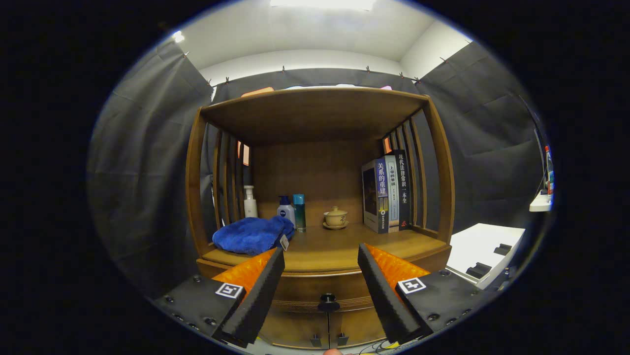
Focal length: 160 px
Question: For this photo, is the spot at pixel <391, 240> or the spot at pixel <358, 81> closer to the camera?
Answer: spot at pixel <391, 240>

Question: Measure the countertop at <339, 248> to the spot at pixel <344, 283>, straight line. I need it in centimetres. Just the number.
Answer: 12.0

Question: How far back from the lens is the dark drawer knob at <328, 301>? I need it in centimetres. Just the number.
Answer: 21.9

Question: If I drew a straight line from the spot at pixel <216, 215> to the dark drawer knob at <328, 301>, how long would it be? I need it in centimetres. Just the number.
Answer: 36.3

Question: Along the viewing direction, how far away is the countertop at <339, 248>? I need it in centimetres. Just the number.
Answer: 36.3

